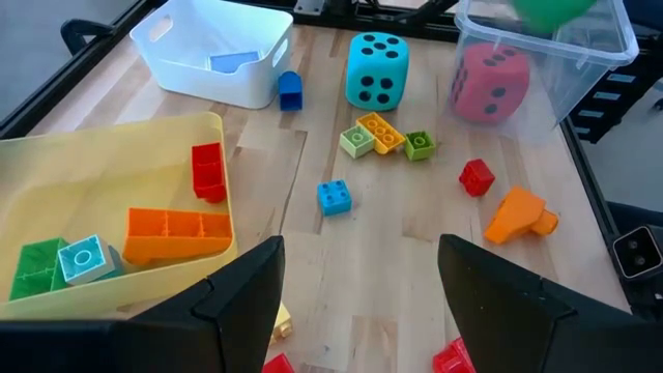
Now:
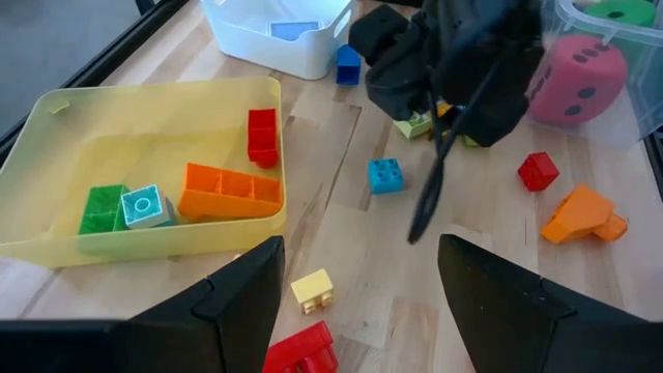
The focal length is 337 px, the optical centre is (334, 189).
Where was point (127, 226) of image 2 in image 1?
[67, 282]
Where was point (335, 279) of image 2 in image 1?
[292, 308]
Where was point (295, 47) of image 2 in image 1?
[235, 79]
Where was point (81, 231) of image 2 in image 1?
[13, 296]
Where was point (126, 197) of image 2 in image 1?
[64, 251]
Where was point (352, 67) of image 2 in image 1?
[295, 94]
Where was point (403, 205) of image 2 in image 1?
[354, 224]
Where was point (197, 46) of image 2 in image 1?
[135, 84]
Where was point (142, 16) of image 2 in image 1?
[73, 56]
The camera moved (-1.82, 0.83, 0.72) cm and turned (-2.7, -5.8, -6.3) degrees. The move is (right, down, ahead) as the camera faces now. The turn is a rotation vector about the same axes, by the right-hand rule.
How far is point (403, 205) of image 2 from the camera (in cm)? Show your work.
In image 1: (354, 224)
Lens distortion: small
With the camera's turn undone = (354, 224) rotated by (2.7, 5.8, 6.3) degrees = (385, 212)
Disparity in x = 385 − 403 = -18 px
Pixels from centre = 385 − 334 = 51 px
Depth = (focal length × move right − pixels from centre × move ahead) ÷ disparity = (337 × (-1.82) − 51 × 0.72) ÷ (-18) = (-613.34 − 36.72) ÷ (-18) = -650.06 ÷ (-18) = 36.1 cm
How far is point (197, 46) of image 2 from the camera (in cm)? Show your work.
In image 1: (135, 84)
Lens distortion: small
With the camera's turn undone = (135, 84) rotated by (2.7, 5.8, 6.3) degrees = (188, 53)
Disparity in x = 188 − 197 = -9 px, too small to triangulate
Depth ≈ 52.2 cm
